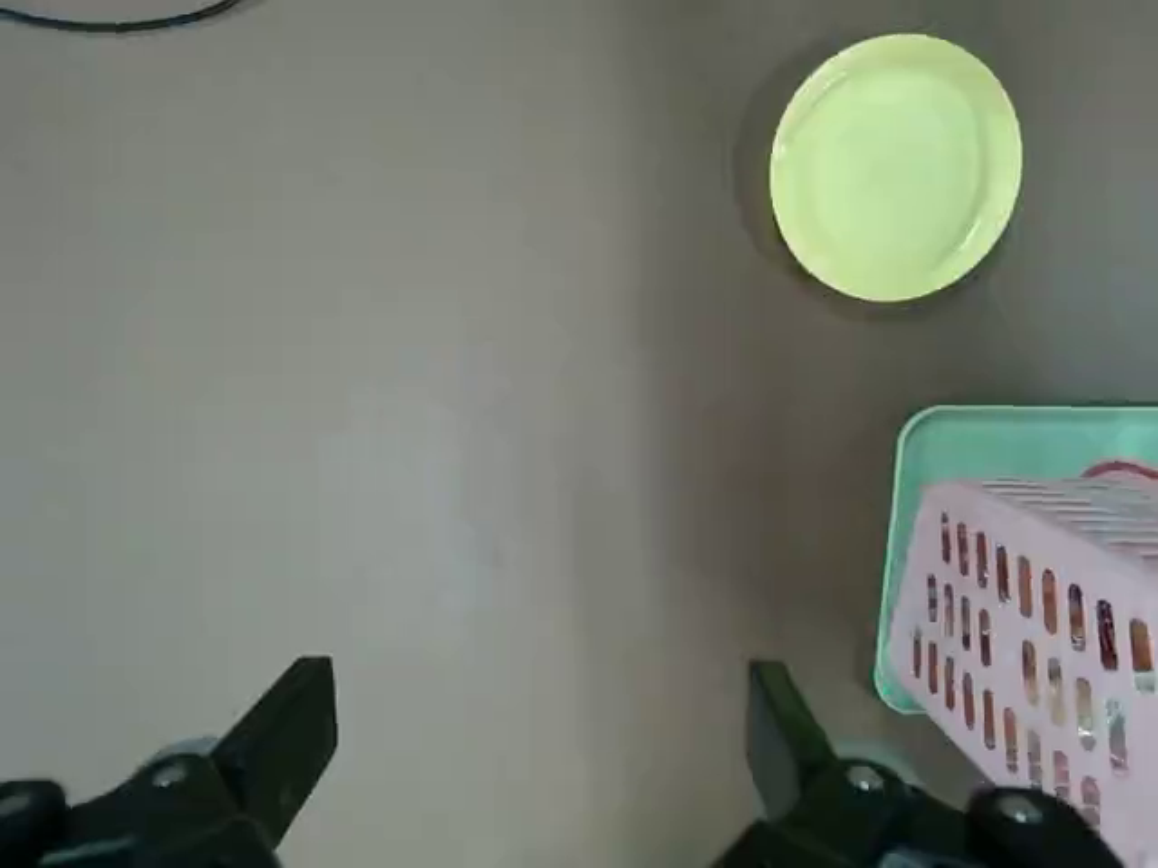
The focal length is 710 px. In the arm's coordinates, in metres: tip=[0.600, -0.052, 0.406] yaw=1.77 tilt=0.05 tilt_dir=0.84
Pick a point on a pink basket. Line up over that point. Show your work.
Pink basket: at (1026, 606)
Going straight down, the gripper lands at: (566, 424)
Error right in the picture ≈ 0.247 m
Error up in the picture ≈ -0.073 m
Picture right, in the arm's axes = (cos(yaw), sin(yaw)) = (cos(1.77), sin(1.77)) = (-0.198, 0.980)
Picture up, in the arm's axes = (-sin(yaw), cos(yaw)) = (-0.980, -0.198)
Move = error right × picture right + error up × picture up = 0.247 × (-0.198, 0.980) + (-0.073) × (-0.980, -0.198) = (0.023, 0.257) m
New position = tip + move = (0.600, -0.052) + (0.023, 0.257) = (0.623, 0.205) m
Distance to move = √(0.023² + 0.257²) = 0.258 m
Lined up to begin with (within 0.02 m)? 0.258 ≥ 0.02, so no
